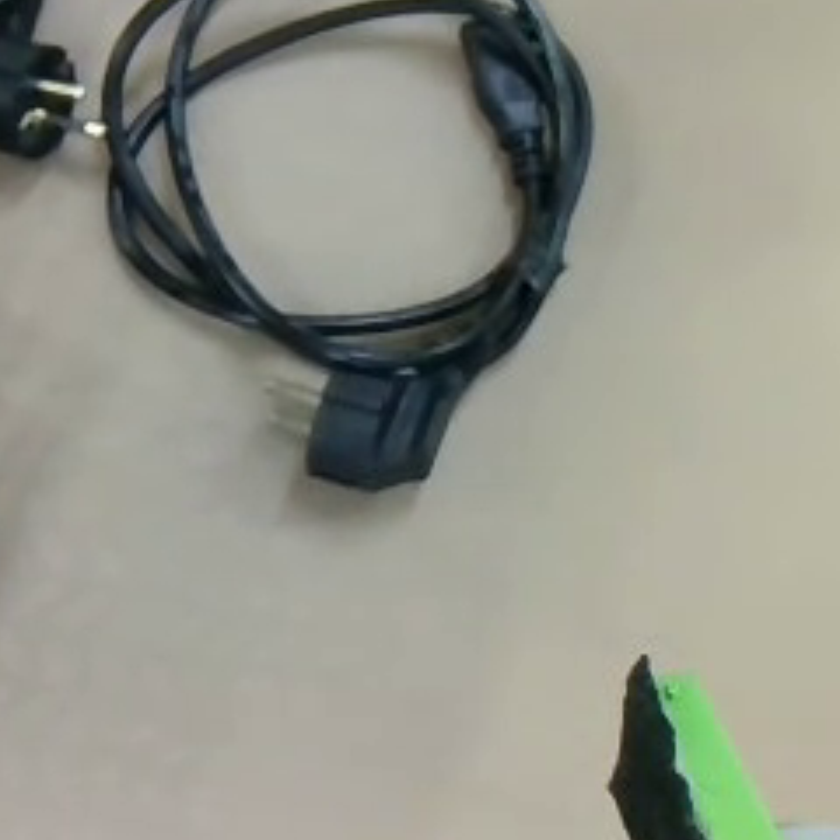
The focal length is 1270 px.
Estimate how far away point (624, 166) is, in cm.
42.3
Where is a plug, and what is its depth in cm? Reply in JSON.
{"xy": [376, 428], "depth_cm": 36.7}
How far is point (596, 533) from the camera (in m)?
0.398
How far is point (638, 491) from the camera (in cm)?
40.2
